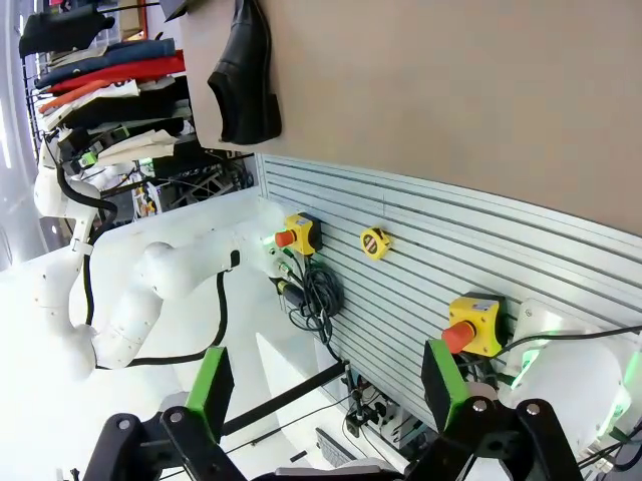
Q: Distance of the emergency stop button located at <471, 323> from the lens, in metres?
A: Roughly 0.492 m from the viewpoint.
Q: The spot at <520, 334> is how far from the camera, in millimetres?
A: The camera is 470 mm from the spot at <520, 334>.
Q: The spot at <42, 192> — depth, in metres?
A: Approximately 0.649 m.
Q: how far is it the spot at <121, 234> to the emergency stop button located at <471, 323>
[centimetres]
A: It comes to 175.1 cm.
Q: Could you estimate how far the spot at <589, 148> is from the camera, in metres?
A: 0.226 m from the camera.
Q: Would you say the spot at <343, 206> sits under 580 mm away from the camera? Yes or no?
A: No.
